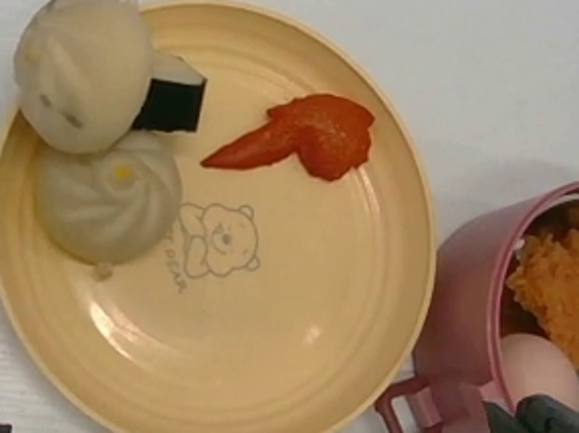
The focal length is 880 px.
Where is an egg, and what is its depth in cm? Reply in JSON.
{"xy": [539, 371], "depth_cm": 40.3}
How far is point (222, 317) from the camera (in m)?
0.390
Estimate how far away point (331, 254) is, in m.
0.412
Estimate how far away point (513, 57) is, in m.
0.471
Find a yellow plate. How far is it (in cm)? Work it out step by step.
Position in the image: (230, 349)
Endpoints: (48, 377), (386, 102)
Size in pixels = sqrt((386 - 48)^2 + (377 - 102)^2) = 436 px
Actual size ≈ 19.8 cm
Distance from the camera = focal length * actual size / size in pixels = 880 * 19.8 / 436 = 40.0 cm
